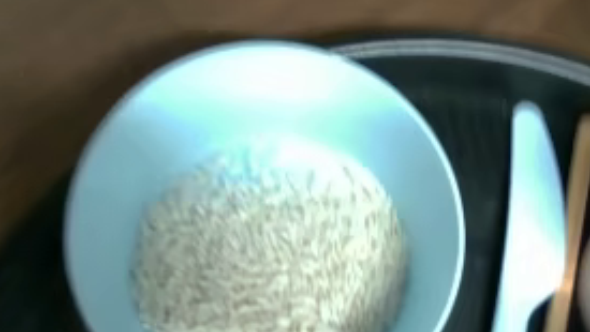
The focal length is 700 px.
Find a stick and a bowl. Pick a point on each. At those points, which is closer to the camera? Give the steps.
Stick: pixel (582, 157), depth ≈ 26.5 cm
Bowl: pixel (258, 91), depth ≈ 23.6 cm
Compare the depths: 23.6 < 26.5
Closer: bowl
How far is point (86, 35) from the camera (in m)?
0.276
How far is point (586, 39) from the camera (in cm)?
28.7
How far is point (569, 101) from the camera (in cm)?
26.9
